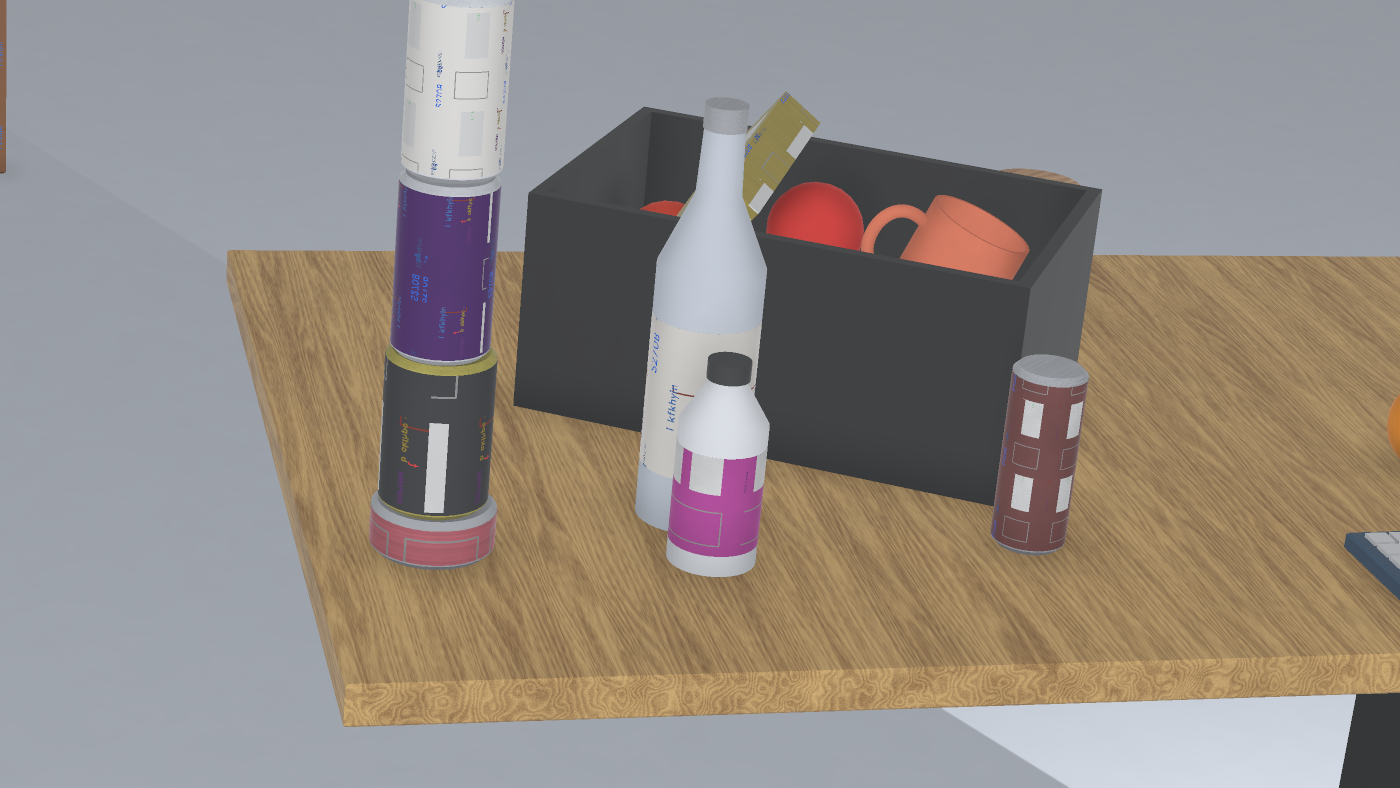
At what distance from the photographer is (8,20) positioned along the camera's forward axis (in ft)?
19.374

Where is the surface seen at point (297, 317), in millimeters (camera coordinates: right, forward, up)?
(-322, 2459, 61)

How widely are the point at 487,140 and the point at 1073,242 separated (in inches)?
21.69

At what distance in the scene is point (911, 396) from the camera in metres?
2.222

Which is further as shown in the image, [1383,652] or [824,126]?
[824,126]

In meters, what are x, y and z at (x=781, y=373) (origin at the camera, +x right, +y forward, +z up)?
(0.060, 2.249, 0.015)

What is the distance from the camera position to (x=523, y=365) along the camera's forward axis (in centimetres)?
231.3

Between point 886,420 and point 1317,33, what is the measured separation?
4.717m

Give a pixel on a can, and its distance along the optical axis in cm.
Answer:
[444,270], 196.9 cm

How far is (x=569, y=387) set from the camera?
230.7 centimetres

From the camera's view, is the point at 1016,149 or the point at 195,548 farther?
the point at 1016,149

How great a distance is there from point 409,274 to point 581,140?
140.12 inches

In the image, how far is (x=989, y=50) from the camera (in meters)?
6.343

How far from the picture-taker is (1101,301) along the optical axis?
2.667 metres

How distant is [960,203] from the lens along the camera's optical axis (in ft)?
7.802

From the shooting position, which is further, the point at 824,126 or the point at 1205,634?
the point at 824,126

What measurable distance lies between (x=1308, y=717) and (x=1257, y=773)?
0.570 feet

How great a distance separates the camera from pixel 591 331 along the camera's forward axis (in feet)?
7.500
